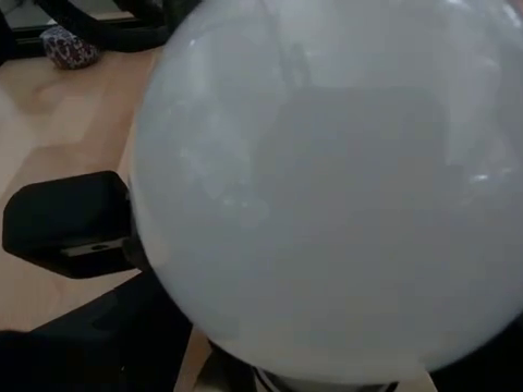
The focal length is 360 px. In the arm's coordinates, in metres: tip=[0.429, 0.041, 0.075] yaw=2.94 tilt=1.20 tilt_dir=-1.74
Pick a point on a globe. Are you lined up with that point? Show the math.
Globe: at (352, 173)
Spot straight below the gripper: (293, 372)
Offset right in the picture ~ 0.006 m
Offset up in the picture ~ -0.029 m, ignoring height (the point only appears above the landing spot because of the viewpoint)
Picture right, in the arm's axes = (cos(yaw), sin(yaw)) = (cos(2.94), sin(2.94)) = (-0.980, 0.200)
Picture up, in the arm's axes = (-sin(yaw), cos(yaw)) = (-0.200, -0.980)
Move = offset right * picture right + offset up * picture up = 0.006 * (-0.980, 0.200) + (-0.029) * (-0.200, -0.980) = (0.000, 0.030) m
Goal = tip + move = (0.429, 0.041) + (0.000, 0.030) = (0.429, 0.071) m
Distance to move = sqrt(0.000**2 + 0.030**2) = 0.030 m
Lined up (within 0.02 m)? 0.030 >= 0.02, so no
